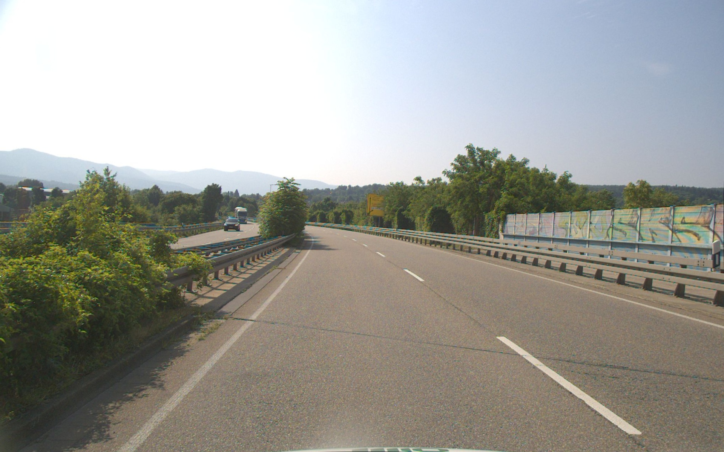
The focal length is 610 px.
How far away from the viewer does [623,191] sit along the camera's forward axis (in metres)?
73.0

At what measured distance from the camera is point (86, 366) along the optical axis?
5691 mm

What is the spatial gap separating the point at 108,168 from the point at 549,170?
33.3 meters

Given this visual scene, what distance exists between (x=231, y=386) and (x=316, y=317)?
4.04m

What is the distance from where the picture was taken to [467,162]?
47.3m

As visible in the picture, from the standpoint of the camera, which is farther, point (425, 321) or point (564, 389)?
point (425, 321)

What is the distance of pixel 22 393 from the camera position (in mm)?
4864

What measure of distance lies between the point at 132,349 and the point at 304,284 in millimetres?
8487

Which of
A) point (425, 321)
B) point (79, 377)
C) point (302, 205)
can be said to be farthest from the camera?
point (302, 205)

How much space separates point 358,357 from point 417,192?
64859 millimetres

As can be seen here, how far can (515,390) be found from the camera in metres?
5.65

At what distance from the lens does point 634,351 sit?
7.38m

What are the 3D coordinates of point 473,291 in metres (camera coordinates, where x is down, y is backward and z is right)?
(1.49, -13.70, 2.37)

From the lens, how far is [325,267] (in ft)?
68.0

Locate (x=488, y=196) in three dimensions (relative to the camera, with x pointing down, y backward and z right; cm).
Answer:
(-169, -4221, 835)

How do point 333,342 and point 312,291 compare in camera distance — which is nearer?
point 333,342

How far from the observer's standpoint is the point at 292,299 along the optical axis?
1214 centimetres

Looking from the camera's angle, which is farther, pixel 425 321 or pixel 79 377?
pixel 425 321

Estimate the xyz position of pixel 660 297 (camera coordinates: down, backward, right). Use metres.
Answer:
(1.43, -12.23, 5.86)

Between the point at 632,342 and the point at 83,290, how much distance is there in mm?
6592

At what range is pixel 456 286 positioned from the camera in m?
14.7

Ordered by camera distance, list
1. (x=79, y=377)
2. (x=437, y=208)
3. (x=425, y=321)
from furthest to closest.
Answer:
(x=437, y=208) → (x=425, y=321) → (x=79, y=377)

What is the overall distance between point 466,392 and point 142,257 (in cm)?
459
